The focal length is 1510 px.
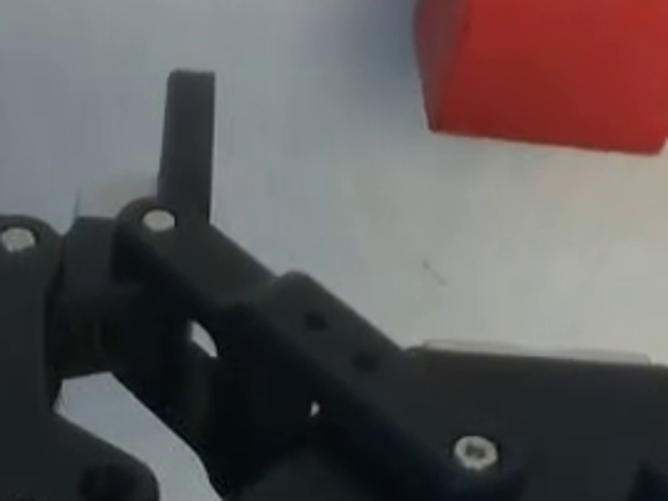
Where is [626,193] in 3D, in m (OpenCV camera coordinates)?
(0.074, -0.014, 0.386)

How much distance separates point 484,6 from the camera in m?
0.30

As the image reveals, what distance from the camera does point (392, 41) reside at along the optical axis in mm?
359

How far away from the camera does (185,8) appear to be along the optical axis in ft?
1.16

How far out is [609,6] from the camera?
0.30m

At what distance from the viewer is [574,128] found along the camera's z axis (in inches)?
12.43

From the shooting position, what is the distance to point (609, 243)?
394 mm

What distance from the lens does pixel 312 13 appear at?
354 mm

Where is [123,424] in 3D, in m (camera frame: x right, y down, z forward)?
(-0.060, 0.049, 0.425)

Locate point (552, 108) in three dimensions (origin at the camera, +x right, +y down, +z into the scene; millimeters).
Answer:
(44, -29, 313)

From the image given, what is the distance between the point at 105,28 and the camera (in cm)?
35.5

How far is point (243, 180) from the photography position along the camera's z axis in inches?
14.94
